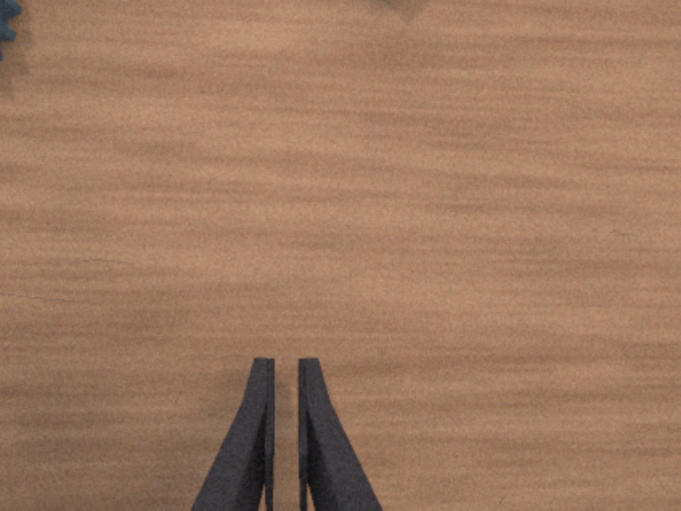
> How far in front of the end effector tip, along its axis, is point (529, 180)?
a: 7.0 inches b: 1.9 inches c: 3.6 inches
b
> how much sideways and how much vertical for the gripper to target point (529, 180)
a: right 3.1 inches; up 1.8 inches b: left 3.1 inches; up 1.8 inches c: right 3.1 inches; down 1.8 inches d: left 3.1 inches; down 1.8 inches
a
> fingertips—point (656, 476) distance?
a: 9.3 inches b: 5.3 inches
b
> In the tool frame, what's the up/down move from the current aim to point (534, 418)?
a: down 1.1 inches b: up 1.1 inches
a
> how far in front of the tool tip is point (534, 418), along the approach
a: 1.7 inches b: 1.1 inches c: 0.7 inches
b
> Give me the side offset to point (534, 418), measured from the fingertips.
a: left 3.2 inches b: right 3.2 inches
b
